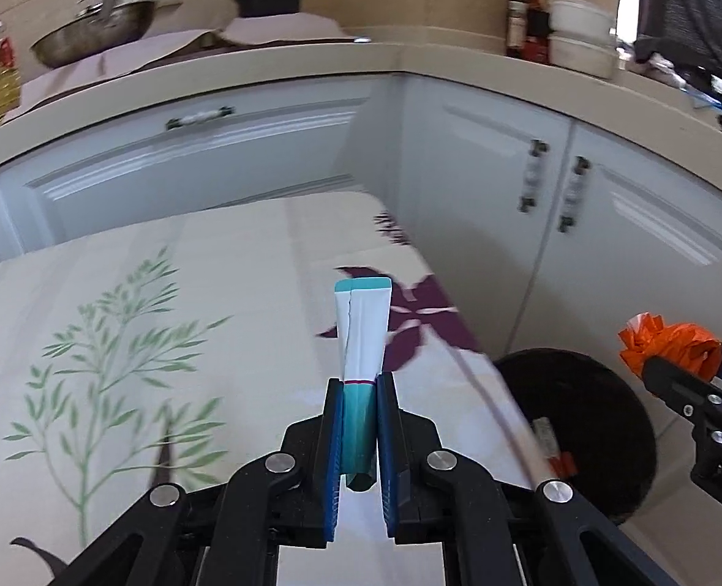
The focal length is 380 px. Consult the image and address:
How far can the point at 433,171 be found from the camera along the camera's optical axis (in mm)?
735

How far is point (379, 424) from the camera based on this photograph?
0.10 meters

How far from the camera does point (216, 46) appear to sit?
534 mm

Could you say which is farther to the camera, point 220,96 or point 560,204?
point 220,96

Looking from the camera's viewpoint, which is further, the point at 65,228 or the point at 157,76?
the point at 65,228

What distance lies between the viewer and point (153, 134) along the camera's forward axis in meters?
0.52

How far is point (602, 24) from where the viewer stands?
57.8cm

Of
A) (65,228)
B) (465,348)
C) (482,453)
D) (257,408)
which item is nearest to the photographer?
(482,453)

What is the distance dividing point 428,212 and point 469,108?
0.27 meters

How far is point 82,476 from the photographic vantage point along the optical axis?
0.16 m

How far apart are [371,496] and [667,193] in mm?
465

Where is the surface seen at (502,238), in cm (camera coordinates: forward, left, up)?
(63.2, -25.2, 9.7)

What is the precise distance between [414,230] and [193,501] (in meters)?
0.84

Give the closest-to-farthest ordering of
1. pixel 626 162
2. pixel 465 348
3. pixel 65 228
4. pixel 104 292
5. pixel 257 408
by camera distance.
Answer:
pixel 257 408, pixel 465 348, pixel 104 292, pixel 626 162, pixel 65 228

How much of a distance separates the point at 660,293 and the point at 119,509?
23.43 inches

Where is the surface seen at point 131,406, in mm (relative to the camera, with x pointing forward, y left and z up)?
(205, 151, -74)

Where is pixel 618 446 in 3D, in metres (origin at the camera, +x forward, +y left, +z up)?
(0.401, -0.360, -0.213)

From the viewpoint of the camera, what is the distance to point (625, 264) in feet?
1.40

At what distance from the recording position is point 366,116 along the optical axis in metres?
0.71

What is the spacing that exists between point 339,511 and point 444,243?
68.4 centimetres

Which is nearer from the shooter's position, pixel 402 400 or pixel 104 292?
pixel 402 400

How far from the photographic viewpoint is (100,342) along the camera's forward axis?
0.25m

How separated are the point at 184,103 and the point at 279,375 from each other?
52.2 cm
